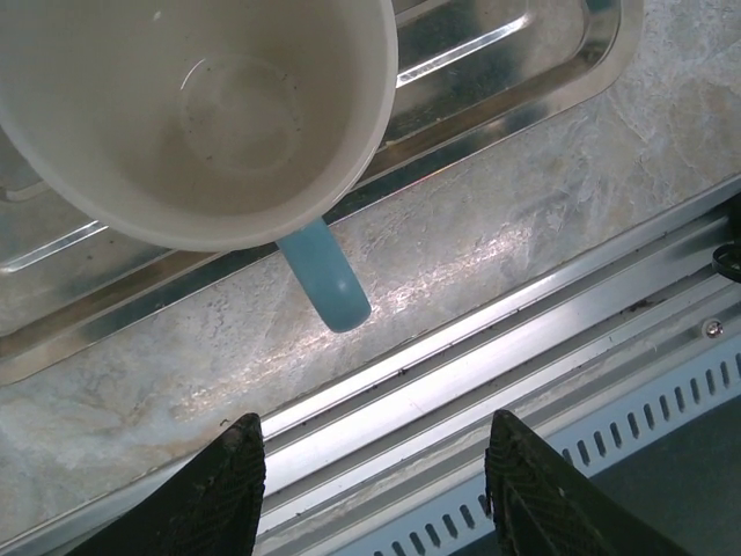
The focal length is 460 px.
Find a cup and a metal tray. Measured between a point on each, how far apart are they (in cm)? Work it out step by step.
Cup: at (204, 126), depth ~ 18.8 cm
Metal tray: at (492, 66), depth ~ 20.4 cm
Offset in the image plane ~ 12.9 cm
Depth offset = 20.4 - 18.8 = 1.6 cm
Distance = sqrt(offset in the image plane**2 + depth offset**2) = sqrt(12.9**2 + 1.6**2) = 13.0 cm
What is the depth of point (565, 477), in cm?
6.5
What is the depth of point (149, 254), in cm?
19.6
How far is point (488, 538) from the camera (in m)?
0.263
